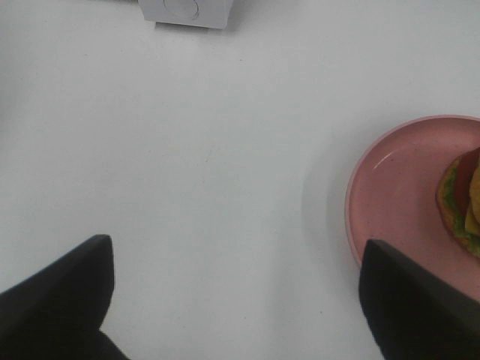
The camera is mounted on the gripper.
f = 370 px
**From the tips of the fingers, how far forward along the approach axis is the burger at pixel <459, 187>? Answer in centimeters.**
18.7

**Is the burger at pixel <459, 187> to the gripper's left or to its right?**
right

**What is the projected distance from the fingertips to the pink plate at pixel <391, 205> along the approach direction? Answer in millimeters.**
208

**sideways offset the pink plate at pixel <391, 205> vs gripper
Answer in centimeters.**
right 14.3

